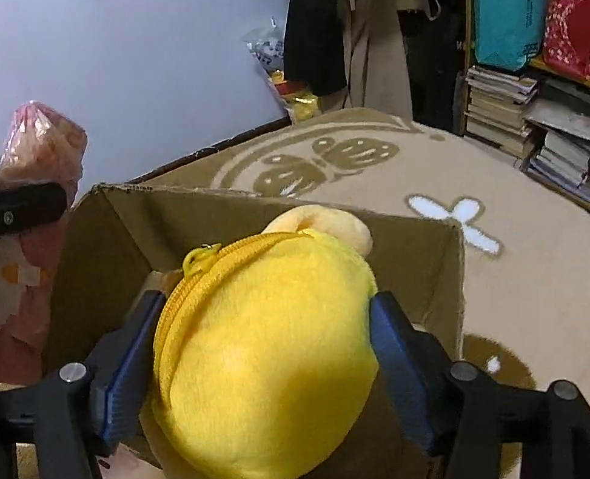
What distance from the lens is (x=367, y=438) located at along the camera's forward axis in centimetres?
20.8

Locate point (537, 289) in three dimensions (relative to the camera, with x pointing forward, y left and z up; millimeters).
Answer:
(278, -213, -49)

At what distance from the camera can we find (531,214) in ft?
1.131

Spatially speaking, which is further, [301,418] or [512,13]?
[512,13]

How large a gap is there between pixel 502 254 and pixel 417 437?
0.294 metres

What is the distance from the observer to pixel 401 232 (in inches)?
7.75

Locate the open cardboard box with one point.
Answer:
(445,278)

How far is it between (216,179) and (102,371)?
40.9 cm

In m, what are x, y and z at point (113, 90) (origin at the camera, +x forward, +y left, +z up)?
(0.988, 0.556, 0.452)

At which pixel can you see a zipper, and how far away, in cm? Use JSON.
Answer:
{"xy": [173, 314], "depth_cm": 8.8}

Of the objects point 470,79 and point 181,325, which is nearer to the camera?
point 181,325

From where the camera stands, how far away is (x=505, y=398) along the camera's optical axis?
69 millimetres

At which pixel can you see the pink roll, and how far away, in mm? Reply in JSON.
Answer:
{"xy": [28, 236], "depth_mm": 138}

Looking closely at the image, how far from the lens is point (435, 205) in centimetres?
36.9

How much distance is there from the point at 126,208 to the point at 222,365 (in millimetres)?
213

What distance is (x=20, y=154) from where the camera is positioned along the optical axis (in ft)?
0.433

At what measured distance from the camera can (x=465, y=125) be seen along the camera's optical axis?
1002 millimetres

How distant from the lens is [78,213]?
0.762 ft

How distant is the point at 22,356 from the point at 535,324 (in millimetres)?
342

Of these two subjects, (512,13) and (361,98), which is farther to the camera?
(361,98)
